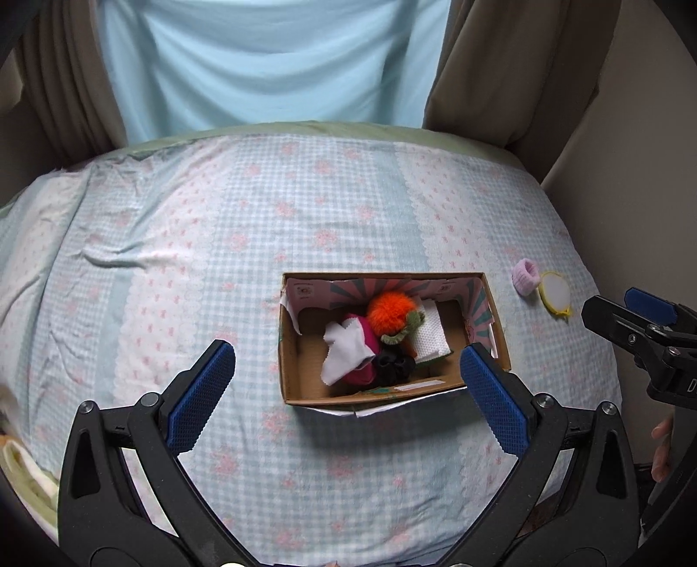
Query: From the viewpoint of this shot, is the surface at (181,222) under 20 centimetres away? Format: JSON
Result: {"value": false}
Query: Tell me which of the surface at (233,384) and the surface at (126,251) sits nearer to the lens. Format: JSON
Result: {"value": "surface at (233,384)"}
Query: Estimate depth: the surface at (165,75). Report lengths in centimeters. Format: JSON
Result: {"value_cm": 61.5}
